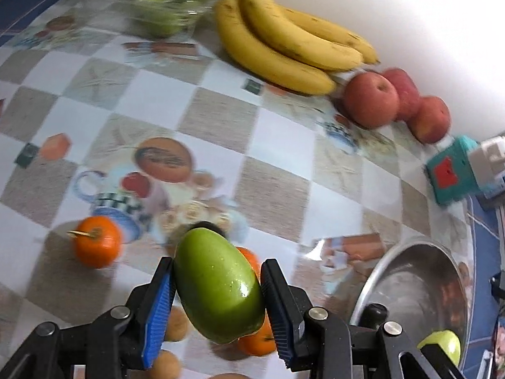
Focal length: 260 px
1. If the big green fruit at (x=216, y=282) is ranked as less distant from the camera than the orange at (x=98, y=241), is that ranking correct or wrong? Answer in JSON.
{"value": "correct"}
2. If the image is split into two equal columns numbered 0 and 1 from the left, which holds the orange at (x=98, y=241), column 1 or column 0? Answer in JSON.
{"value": "column 0"}
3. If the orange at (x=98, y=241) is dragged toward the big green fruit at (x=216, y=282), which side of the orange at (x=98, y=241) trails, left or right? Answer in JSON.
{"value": "left"}
